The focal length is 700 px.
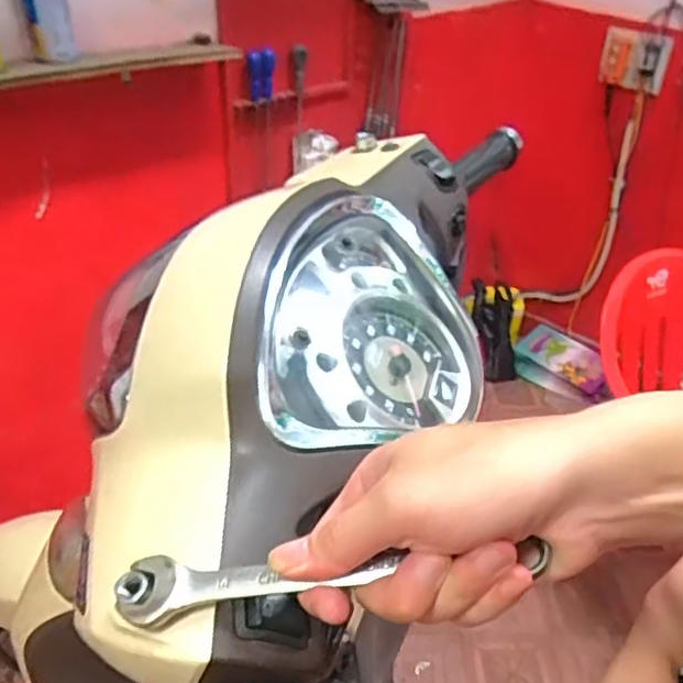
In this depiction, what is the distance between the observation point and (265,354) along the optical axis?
0.362m

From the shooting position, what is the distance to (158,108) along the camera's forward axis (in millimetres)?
1459

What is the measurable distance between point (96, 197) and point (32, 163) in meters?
0.156

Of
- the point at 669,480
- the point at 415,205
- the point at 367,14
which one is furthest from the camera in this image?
the point at 367,14

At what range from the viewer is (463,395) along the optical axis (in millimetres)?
429

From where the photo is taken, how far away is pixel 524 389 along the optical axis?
2.295 metres

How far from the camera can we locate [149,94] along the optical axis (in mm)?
1430

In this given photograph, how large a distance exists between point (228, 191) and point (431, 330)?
4.423 feet

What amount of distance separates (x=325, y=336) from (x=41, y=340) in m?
1.253

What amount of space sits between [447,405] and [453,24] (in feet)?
6.067

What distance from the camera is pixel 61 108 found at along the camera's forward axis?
1.294 metres

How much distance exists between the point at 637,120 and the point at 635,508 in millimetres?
2217

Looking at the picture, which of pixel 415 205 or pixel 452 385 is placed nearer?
pixel 452 385

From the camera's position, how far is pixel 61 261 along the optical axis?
57.46 inches

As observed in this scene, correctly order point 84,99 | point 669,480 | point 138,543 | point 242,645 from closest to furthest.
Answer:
1. point 669,480
2. point 242,645
3. point 138,543
4. point 84,99

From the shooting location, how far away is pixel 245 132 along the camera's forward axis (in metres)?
1.682

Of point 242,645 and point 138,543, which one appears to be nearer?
point 242,645

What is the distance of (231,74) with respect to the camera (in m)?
1.555

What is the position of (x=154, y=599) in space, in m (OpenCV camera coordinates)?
(-0.077, 0.107, 0.282)

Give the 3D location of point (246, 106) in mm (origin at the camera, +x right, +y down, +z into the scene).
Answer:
(-202, -505, 1639)

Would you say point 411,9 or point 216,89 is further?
point 411,9

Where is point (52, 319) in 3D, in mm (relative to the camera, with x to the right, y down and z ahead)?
(-588, -36, 1495)

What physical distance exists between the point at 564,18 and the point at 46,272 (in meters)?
1.690
